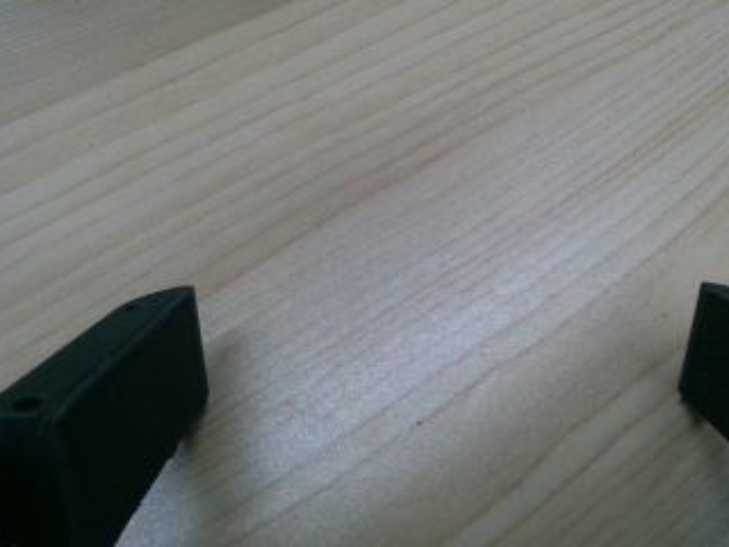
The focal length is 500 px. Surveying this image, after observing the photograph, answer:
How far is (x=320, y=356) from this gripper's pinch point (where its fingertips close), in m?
0.031

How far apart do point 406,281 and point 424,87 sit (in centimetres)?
6.8

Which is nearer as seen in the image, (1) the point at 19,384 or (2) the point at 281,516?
(1) the point at 19,384

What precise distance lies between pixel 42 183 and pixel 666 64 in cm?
19.3

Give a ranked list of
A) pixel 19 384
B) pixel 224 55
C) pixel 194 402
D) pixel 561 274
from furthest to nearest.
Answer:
pixel 224 55 > pixel 561 274 > pixel 194 402 > pixel 19 384

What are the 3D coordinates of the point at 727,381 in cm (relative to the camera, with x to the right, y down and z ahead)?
(6.1, 1.8, 8.0)

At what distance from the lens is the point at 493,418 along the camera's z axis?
0.107m

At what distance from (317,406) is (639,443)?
0.230 feet

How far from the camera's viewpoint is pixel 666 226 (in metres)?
0.127

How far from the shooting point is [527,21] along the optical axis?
165 mm

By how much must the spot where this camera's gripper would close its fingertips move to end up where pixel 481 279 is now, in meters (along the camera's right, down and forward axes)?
(0.014, -0.001, 0.012)

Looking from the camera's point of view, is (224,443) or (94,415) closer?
(94,415)

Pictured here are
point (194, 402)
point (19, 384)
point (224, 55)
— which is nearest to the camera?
point (19, 384)

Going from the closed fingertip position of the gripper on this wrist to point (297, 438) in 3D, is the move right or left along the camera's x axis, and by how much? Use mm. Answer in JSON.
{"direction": "left", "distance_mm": 30}

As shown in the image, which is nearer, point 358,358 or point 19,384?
point 19,384

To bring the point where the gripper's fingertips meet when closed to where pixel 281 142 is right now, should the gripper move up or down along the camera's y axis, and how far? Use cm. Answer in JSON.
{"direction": "up", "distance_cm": 4.0}

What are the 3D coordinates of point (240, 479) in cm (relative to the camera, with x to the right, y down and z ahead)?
(-2.6, 4.3, 10.5)

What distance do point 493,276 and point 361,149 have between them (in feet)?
0.176

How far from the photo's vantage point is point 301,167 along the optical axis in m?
0.141

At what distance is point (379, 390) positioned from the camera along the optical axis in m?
0.111

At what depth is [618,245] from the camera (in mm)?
125

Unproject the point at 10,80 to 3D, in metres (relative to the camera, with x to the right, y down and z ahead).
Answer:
(-0.114, -0.062, 0.164)

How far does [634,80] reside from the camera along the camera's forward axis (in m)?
0.152

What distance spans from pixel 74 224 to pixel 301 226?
61mm

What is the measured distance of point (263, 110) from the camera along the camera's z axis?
0.152 m

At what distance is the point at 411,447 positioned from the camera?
0.346ft

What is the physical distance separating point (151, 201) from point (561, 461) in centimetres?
12.2
